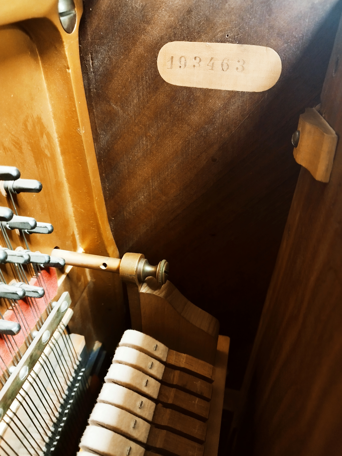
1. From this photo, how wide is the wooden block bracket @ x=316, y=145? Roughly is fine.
1 inch.
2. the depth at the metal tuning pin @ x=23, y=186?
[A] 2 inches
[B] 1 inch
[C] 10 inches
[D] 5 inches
C
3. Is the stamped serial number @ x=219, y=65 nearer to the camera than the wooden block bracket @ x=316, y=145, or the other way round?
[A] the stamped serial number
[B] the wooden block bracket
B
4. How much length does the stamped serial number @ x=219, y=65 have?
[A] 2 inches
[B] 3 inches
B
